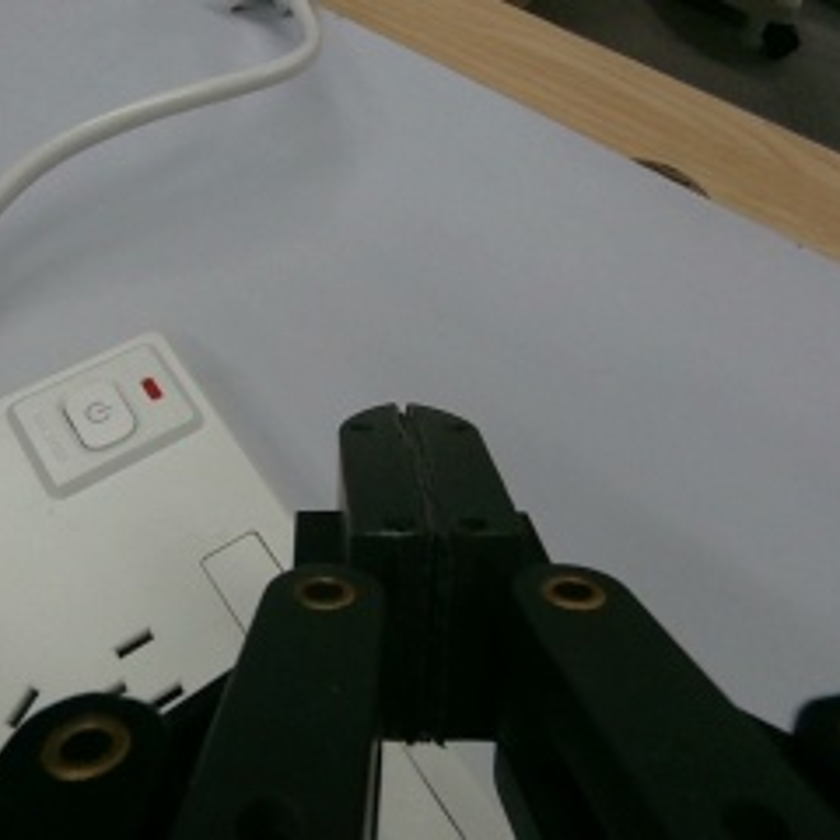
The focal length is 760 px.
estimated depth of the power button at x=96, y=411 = 17.6 cm.
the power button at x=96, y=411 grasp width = 1.3 cm.
